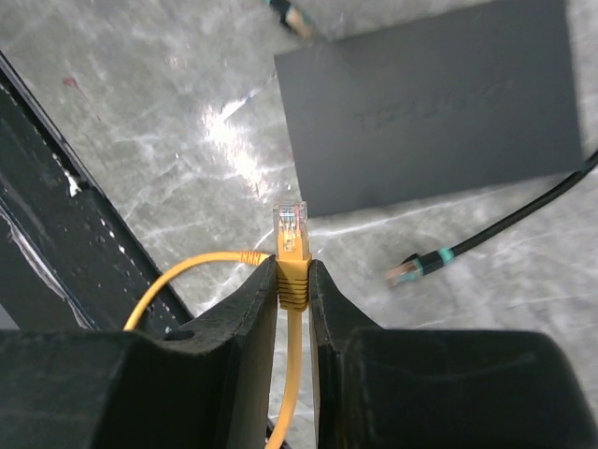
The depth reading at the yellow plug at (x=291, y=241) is 0.13 m.
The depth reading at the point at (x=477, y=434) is 0.03 m.
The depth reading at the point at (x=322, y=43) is 0.21 m.
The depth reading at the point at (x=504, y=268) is 0.24 m.
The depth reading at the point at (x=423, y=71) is 0.20 m.
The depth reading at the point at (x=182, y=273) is 0.27 m.
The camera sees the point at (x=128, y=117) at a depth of 0.26 m.
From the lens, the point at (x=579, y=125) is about 0.20 m away.
